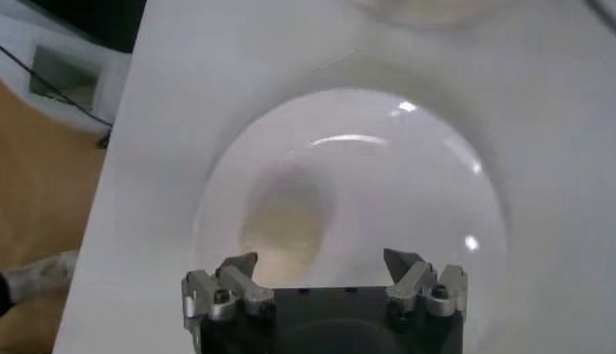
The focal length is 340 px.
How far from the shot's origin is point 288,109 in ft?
1.098

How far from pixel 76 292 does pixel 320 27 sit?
38.3 centimetres

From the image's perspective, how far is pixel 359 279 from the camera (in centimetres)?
34.7

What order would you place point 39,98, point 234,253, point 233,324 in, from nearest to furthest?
point 233,324 → point 234,253 → point 39,98

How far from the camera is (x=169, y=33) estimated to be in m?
0.368

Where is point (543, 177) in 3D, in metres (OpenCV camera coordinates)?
(0.263, 0.000, 0.366)

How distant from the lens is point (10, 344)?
1071 mm

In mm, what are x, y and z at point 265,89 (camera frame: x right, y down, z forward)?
(-46, -94, 366)

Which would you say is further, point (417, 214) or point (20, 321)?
point (20, 321)

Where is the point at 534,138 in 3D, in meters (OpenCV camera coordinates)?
(0.254, -0.043, 0.369)

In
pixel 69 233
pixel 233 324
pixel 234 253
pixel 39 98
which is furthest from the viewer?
pixel 69 233

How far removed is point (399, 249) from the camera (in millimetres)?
350

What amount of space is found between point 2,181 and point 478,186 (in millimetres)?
1359

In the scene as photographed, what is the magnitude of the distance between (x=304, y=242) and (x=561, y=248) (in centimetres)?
28.4

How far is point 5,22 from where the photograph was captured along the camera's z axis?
2.810 feet

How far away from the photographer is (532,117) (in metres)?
0.371

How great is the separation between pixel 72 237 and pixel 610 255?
4.264ft

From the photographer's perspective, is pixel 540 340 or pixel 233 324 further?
pixel 540 340

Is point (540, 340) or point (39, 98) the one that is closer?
point (540, 340)

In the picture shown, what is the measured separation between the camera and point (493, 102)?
37.1 cm

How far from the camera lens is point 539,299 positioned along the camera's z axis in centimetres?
35.5

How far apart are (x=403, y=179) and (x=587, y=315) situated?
0.255m
